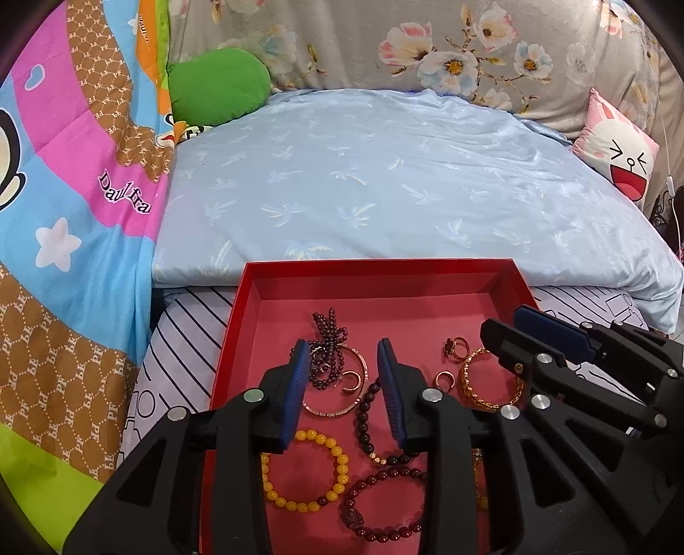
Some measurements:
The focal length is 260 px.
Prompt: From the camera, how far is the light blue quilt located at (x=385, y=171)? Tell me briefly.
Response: Estimated at 33.4cm.

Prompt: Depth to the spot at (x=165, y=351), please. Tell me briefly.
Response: The camera is 19.7cm from the spot at (x=165, y=351).

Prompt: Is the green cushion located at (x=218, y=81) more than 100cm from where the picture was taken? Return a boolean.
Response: false

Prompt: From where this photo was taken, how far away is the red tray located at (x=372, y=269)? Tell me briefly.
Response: Close to 21.1cm.

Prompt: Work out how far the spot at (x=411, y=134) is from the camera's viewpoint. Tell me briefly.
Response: Roughly 45.5cm.

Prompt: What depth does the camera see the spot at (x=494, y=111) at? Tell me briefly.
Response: About 65.2cm.

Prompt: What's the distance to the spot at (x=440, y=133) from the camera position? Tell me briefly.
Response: It's roughly 48.0cm from the lens.

